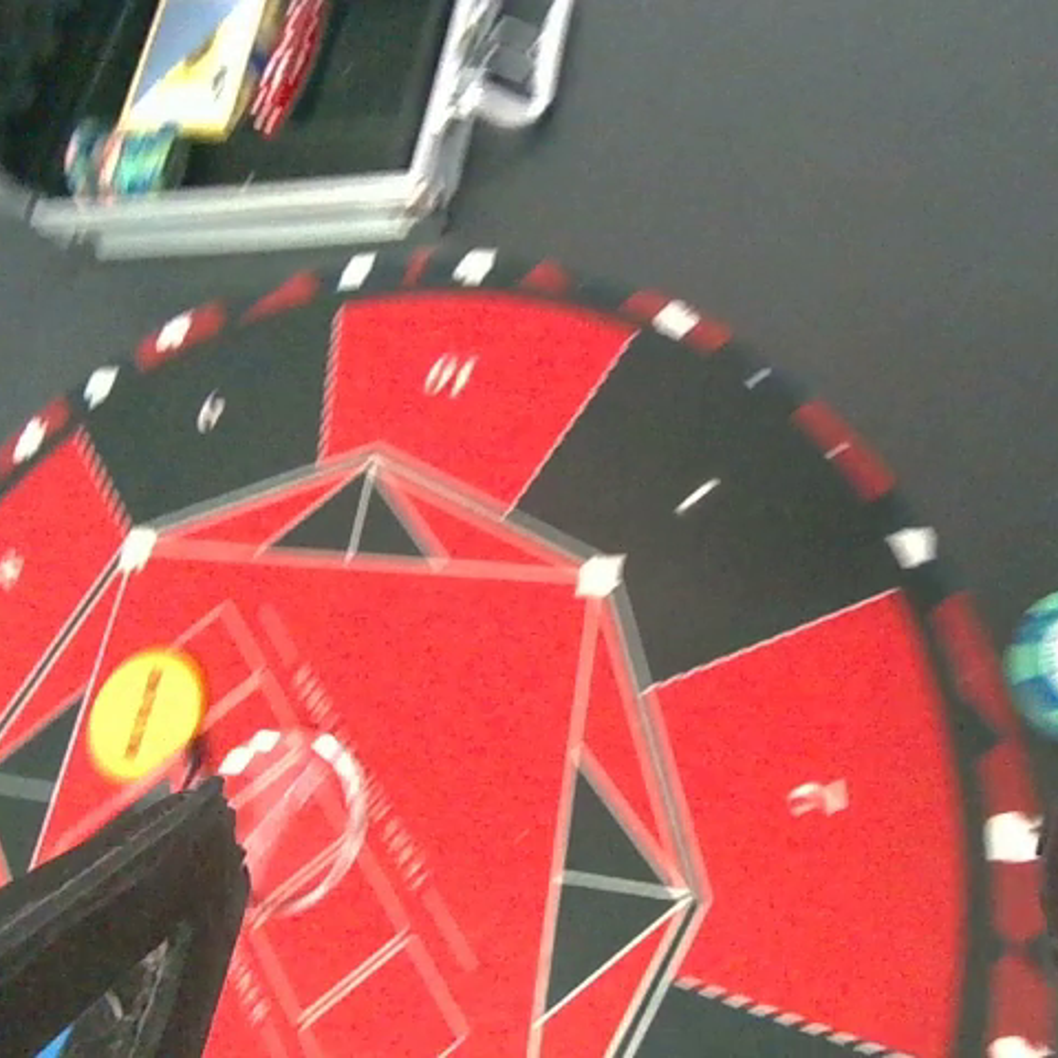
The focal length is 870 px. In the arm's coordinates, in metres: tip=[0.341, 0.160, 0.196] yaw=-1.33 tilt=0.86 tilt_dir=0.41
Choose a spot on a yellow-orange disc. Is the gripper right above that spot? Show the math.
Yellow-orange disc: pixel (146, 715)
Spot straight below the gripper: (754, 868)
Gap right in the picture ≈ -0.227 m
Gap up in the picture ≈ 0.055 m
Picture right, in the arm's axes = (cos(yaw), sin(yaw)) = (cos(-1.33), sin(-1.33)) = (0.238, -0.971)
Picture up, in the arm's axes = (-sin(yaw), cos(yaw)) = (0.971, 0.238)
Move = gap right × picture right + gap up × picture up = -0.227 × (0.238, -0.971) + 0.055 × (0.971, 0.238) = (-0.001, 0.234) m
Target = tip + move = (0.341, 0.160) + (-0.001, 0.234) = (0.340, 0.394) m
Distance to move = √((-0.001)² + 0.234²) = 0.234 m
Lined up (within 0.02 m)? 0.234 ≥ 0.02, so no
